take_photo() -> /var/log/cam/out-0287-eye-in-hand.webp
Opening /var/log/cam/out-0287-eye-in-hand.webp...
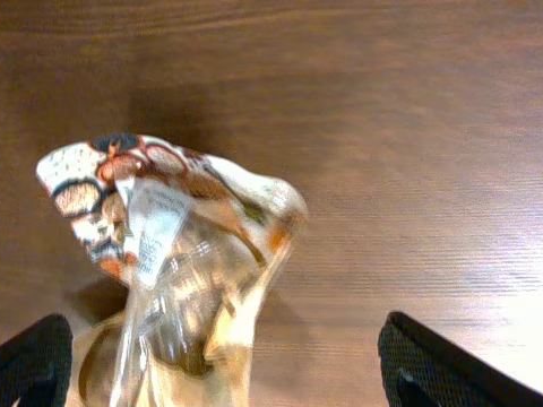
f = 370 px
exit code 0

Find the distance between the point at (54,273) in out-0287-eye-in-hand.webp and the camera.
About 21.6 cm
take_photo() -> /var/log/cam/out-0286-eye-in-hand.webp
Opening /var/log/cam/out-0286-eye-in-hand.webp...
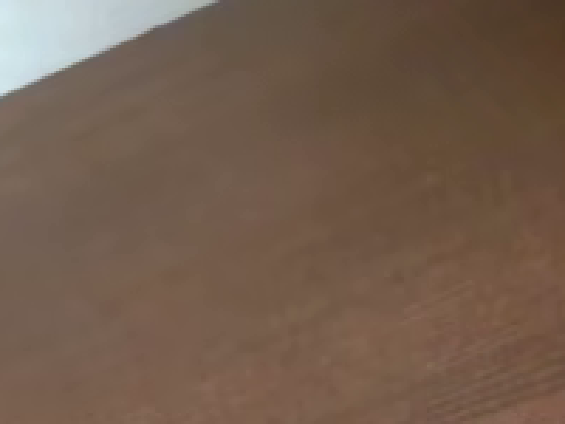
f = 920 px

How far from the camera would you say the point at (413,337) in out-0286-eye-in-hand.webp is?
About 35.2 cm
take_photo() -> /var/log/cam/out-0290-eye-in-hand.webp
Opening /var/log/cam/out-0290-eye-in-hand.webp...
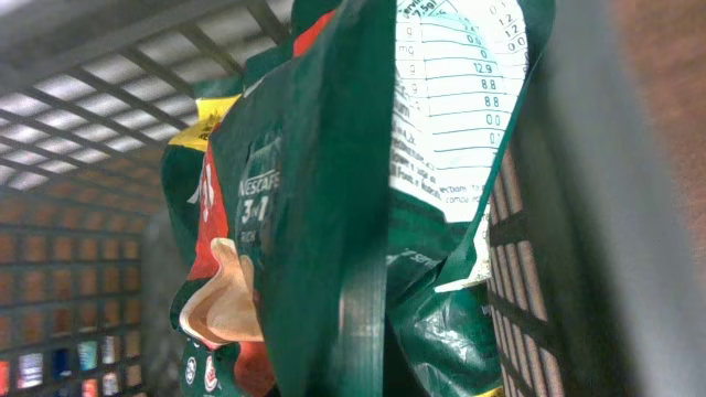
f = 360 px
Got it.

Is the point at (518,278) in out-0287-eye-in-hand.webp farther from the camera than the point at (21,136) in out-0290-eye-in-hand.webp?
No
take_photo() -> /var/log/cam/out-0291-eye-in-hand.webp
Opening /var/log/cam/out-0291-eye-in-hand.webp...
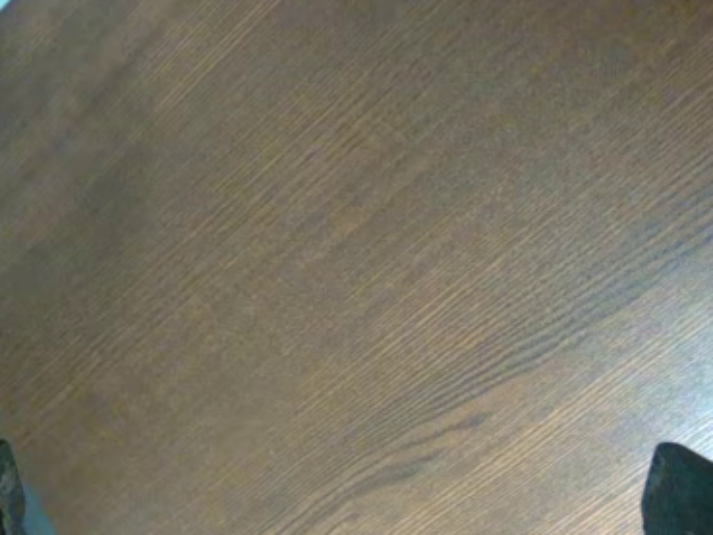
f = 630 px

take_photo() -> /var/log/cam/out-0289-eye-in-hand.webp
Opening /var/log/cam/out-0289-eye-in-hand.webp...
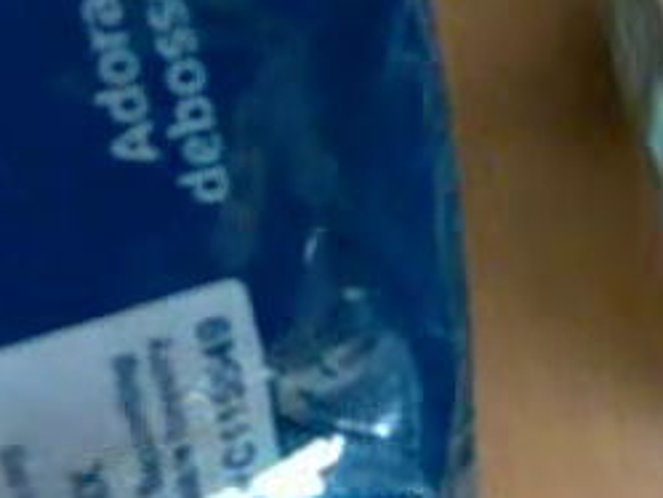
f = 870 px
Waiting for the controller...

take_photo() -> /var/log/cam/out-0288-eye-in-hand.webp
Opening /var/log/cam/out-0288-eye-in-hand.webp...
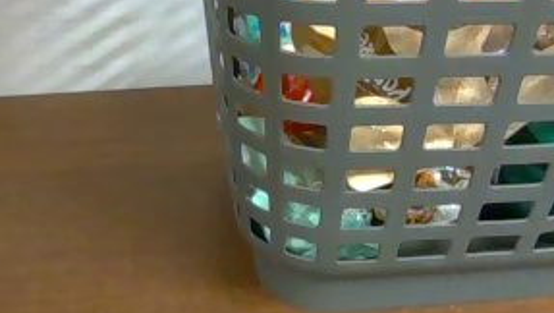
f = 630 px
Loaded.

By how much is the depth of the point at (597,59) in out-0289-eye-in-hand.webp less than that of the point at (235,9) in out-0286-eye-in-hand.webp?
26.3 cm
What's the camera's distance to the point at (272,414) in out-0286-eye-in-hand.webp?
About 33.1 cm
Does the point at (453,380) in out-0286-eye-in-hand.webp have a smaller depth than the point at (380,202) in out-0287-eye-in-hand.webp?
No
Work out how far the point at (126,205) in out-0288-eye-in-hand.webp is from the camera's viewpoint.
About 43.5 cm
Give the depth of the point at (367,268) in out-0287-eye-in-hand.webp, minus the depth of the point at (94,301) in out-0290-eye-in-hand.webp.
-15.1 cm
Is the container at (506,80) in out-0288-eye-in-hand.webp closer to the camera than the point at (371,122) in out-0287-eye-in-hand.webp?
No
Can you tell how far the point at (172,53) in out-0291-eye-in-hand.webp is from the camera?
About 40.3 cm
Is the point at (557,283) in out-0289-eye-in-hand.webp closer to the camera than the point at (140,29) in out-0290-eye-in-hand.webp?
No
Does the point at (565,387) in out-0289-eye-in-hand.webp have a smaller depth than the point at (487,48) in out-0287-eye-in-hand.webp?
No
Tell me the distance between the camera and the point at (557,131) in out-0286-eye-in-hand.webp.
About 44.8 cm
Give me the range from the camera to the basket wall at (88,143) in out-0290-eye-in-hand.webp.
About 27.3 cm
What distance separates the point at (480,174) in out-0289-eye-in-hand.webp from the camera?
About 37.1 cm
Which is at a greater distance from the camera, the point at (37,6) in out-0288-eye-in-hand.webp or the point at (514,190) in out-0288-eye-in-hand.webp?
The point at (37,6) in out-0288-eye-in-hand.webp
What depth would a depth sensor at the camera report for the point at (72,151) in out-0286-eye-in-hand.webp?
About 52.2 cm
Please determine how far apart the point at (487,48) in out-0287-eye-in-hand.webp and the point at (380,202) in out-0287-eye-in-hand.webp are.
About 8.1 cm
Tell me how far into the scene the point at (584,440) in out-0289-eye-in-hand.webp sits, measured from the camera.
About 34.4 cm
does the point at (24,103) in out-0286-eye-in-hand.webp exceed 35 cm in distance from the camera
Yes
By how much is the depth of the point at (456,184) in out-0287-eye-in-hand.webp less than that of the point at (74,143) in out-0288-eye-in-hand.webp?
32.4 cm
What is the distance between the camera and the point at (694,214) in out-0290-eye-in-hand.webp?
About 29.4 cm
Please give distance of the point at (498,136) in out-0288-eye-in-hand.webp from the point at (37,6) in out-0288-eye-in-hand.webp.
About 43.1 cm
